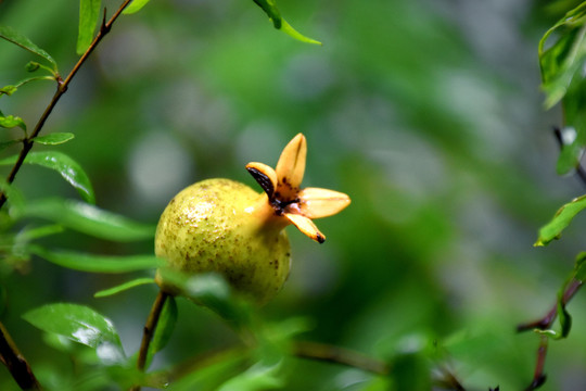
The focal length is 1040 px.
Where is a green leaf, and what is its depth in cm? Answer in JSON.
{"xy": [89, 219], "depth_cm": 29.9}
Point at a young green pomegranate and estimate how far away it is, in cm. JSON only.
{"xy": [244, 225], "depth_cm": 33.2}
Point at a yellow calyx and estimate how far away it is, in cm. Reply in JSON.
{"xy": [293, 192], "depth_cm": 33.0}
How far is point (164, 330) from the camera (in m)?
0.34
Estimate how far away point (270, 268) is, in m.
0.34
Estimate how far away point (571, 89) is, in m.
0.35
